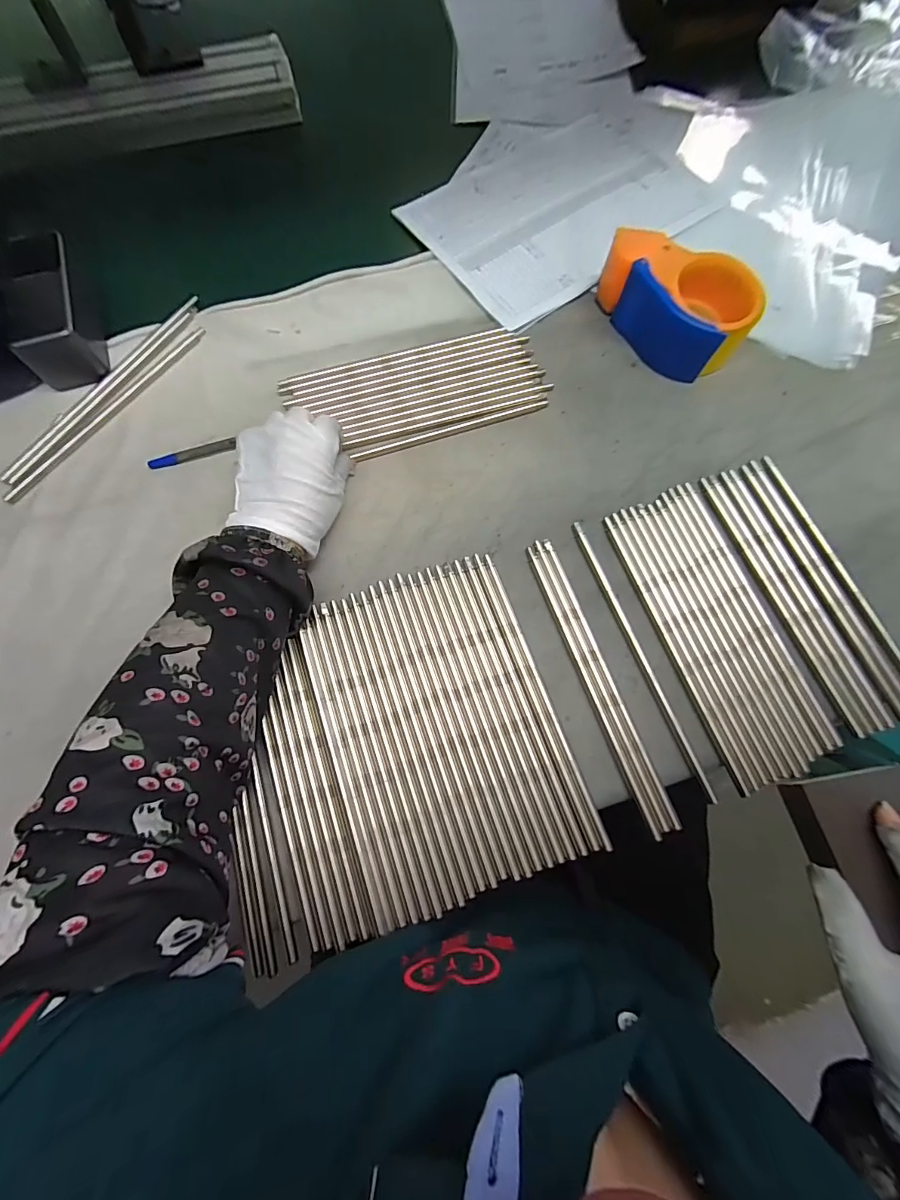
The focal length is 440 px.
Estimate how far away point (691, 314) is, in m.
0.367
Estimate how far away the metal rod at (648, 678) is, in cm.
33.8
